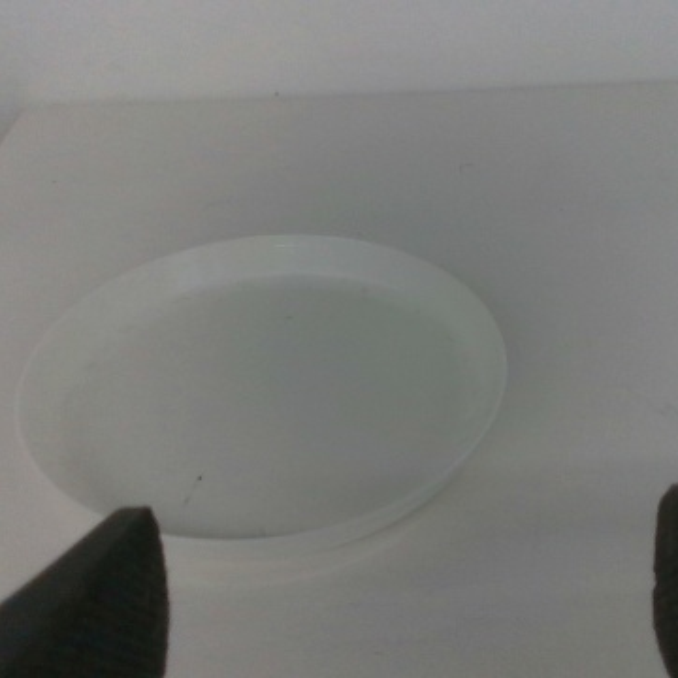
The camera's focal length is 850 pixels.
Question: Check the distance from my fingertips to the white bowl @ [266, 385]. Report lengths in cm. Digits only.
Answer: 23.5

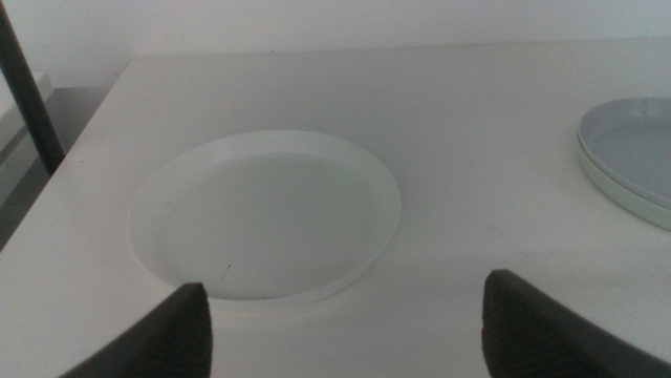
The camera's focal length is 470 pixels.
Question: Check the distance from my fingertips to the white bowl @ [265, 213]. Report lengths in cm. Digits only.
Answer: 23.6

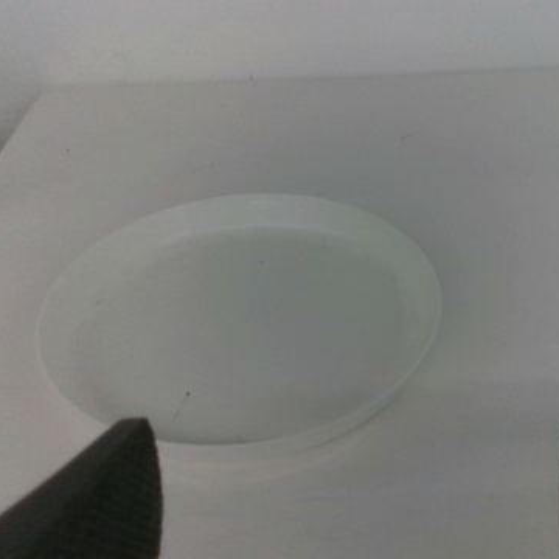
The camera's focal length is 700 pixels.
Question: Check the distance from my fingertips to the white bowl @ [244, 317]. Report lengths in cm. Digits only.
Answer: 23.4

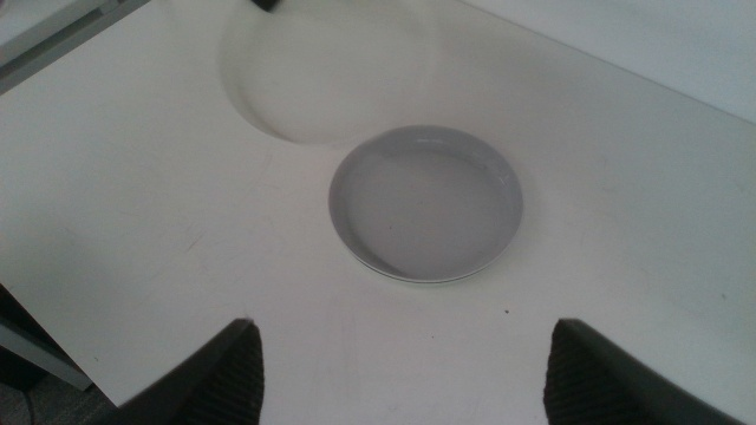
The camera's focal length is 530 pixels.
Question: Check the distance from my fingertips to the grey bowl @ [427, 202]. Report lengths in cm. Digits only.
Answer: 40.6

